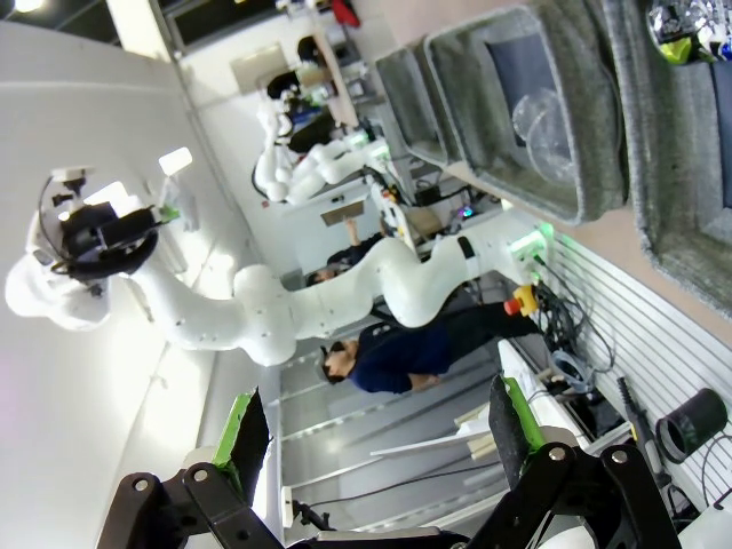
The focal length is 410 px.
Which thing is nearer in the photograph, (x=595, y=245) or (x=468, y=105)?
(x=595, y=245)

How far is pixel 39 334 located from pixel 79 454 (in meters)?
0.607

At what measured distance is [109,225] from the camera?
0.415 meters

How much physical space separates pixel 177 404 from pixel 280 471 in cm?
136.9

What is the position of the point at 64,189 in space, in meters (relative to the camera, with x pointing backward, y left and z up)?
(-0.424, 0.379, 0.123)

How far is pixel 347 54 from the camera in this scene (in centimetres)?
488.0

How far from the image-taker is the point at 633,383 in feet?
2.338

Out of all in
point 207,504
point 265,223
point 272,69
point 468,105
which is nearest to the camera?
point 207,504

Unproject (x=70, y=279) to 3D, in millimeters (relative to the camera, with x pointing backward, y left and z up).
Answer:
(-451, 382, 8)

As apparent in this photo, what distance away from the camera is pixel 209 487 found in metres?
0.091

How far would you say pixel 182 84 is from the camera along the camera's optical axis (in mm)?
5300

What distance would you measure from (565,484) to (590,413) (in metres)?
1.491

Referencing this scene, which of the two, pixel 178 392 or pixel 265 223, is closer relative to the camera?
pixel 178 392

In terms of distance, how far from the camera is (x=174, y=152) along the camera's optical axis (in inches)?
165.94

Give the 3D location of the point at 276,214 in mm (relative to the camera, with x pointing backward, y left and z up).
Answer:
(-6041, 1291, 1061)

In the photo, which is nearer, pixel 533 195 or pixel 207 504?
pixel 207 504

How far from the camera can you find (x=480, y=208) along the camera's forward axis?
2722mm

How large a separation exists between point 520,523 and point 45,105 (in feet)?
10.378

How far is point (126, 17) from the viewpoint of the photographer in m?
4.275

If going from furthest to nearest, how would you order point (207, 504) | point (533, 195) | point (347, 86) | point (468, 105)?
point (347, 86) > point (468, 105) > point (533, 195) > point (207, 504)

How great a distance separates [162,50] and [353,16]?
270.3cm

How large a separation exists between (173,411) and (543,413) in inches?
92.18

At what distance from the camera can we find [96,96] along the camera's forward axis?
2749mm
